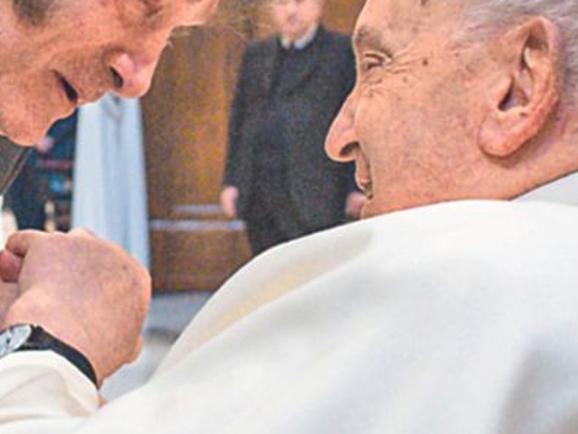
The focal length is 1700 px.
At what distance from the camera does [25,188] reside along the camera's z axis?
8.80 m

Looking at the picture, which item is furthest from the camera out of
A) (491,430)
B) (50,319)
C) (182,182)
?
(182,182)

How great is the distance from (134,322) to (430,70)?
361 mm

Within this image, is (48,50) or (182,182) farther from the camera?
(182,182)

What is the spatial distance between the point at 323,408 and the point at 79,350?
1.20 feet

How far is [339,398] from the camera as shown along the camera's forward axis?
1256mm

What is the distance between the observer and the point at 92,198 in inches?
358

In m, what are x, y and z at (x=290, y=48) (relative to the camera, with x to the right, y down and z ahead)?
(0.00, -0.72, 7.41)

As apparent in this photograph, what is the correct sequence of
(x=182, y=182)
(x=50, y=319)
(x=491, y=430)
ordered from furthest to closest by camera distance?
(x=182, y=182) → (x=50, y=319) → (x=491, y=430)

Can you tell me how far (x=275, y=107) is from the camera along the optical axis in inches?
295

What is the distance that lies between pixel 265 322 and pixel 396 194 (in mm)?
289

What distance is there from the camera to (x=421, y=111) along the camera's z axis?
62.5 inches

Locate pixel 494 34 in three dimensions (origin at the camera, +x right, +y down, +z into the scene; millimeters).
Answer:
(179, -161, 1549)

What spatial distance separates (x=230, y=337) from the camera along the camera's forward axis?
138 centimetres

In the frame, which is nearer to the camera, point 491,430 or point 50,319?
point 491,430

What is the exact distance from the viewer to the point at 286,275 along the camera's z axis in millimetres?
1428

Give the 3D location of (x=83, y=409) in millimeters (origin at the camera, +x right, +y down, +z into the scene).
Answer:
(-177, 168, 1466)

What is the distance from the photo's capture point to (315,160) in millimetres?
7350

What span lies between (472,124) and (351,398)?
1.28 ft

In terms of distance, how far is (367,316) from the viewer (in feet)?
4.26

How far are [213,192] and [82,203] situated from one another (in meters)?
1.33

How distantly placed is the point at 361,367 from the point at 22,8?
0.62 meters
